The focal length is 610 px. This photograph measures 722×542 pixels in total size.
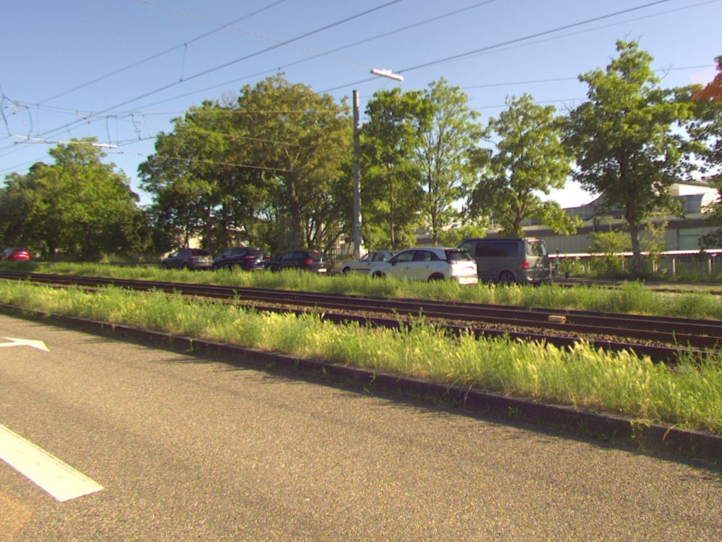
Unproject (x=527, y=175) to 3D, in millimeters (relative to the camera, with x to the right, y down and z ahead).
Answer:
(8751, -4856, 31273)

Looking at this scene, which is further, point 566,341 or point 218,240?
point 218,240

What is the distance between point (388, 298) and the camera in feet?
56.3

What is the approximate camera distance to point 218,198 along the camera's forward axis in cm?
5490

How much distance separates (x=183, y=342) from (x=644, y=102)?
24.1m

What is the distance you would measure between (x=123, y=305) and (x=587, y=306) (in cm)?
946

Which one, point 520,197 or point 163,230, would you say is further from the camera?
point 163,230

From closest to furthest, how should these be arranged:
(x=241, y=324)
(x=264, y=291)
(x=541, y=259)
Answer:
1. (x=241, y=324)
2. (x=264, y=291)
3. (x=541, y=259)

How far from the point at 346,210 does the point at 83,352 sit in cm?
3254

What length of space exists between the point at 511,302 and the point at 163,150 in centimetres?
4062

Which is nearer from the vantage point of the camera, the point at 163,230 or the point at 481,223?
the point at 481,223

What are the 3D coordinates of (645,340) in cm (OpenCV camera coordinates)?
(459, 110, 954)

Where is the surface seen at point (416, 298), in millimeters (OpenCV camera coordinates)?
(1510, 703, 16292)

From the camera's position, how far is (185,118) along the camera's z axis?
54980 millimetres

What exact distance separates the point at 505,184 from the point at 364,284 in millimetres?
18993

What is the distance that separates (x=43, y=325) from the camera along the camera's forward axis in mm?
12839

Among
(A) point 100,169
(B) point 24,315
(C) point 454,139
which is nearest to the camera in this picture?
(B) point 24,315

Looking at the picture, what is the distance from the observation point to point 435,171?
39.5m

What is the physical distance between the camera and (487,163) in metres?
35.0

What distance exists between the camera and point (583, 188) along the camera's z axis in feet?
83.4

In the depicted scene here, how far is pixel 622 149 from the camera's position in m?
23.2

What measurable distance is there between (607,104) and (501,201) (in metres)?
7.92

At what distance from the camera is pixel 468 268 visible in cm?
1919
